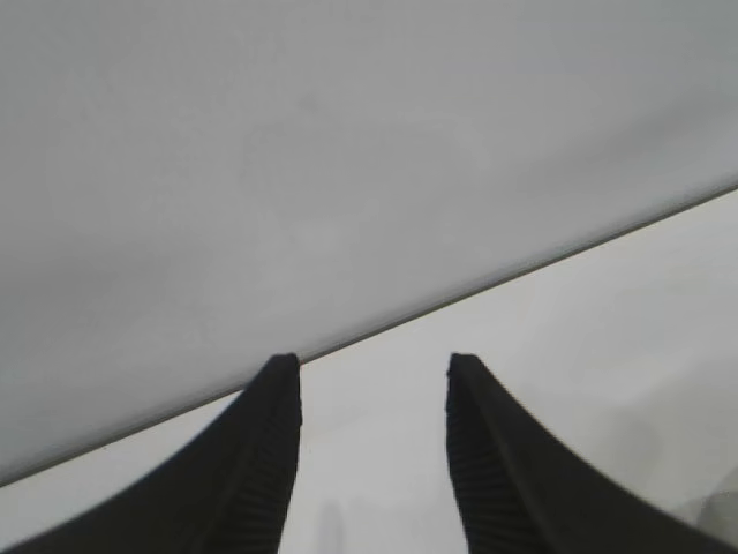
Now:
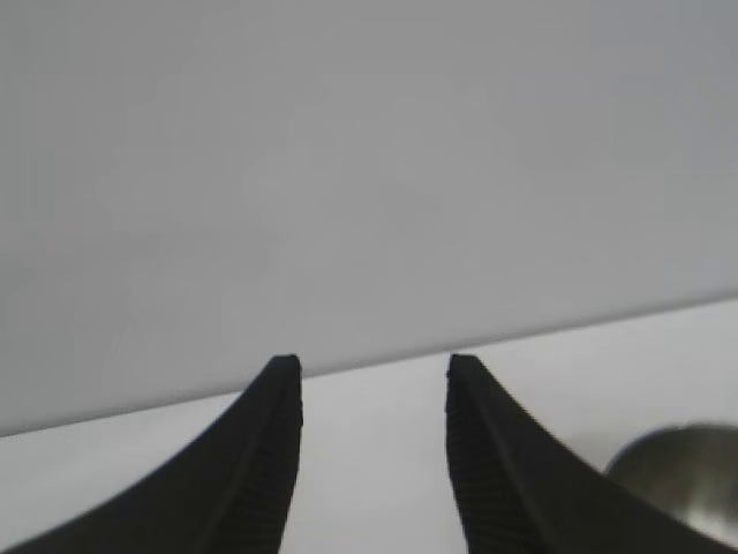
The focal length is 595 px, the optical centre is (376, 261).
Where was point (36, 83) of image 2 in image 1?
out of view
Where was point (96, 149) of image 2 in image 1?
out of view
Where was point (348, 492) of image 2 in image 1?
out of view
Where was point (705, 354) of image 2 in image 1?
[695, 302]
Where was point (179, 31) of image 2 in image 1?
out of view
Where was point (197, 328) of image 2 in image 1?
out of view
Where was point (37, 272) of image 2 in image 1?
out of view
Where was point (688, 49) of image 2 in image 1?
out of view
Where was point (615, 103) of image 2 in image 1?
out of view
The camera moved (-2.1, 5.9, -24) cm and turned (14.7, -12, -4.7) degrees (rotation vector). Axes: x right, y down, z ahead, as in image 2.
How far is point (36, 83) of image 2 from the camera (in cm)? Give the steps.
In image 1: out of view, so can't triangulate
Depth ~ 33.2 cm
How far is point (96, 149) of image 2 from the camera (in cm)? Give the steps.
In image 1: out of view, so can't triangulate
Depth ~ 36.5 cm
